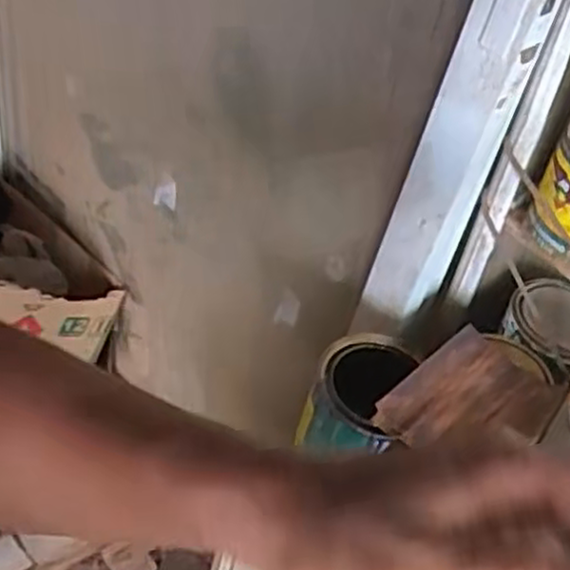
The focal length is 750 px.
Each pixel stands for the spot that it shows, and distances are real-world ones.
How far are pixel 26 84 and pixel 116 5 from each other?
261 millimetres

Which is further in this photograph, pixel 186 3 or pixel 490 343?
pixel 186 3

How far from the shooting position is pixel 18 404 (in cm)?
33.4

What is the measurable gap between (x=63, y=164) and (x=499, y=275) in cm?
75.4

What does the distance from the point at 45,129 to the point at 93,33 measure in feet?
0.677

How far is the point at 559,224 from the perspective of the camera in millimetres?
592

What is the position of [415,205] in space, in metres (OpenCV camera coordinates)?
(0.109, -0.066, 0.617)

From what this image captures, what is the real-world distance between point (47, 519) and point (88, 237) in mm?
907

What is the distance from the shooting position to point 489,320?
72.9 cm

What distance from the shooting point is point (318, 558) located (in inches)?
9.74

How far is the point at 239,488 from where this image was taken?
0.280 meters

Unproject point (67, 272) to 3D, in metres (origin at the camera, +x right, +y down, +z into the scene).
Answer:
(-0.333, -0.023, 1.233)

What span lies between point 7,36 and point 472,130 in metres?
0.917

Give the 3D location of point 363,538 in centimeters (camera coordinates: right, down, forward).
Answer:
(2.5, 7.8, 23.8)

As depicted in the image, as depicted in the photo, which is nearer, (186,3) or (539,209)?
(539,209)

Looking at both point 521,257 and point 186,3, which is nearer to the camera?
point 521,257

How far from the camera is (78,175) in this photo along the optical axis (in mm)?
1189

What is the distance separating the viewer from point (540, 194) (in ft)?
1.996

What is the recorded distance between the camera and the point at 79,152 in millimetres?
1169

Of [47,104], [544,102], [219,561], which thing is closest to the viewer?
[544,102]

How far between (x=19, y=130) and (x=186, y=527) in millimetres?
1120

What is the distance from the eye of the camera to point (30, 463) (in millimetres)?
336

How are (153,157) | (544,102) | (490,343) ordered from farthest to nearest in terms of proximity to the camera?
(153,157)
(490,343)
(544,102)
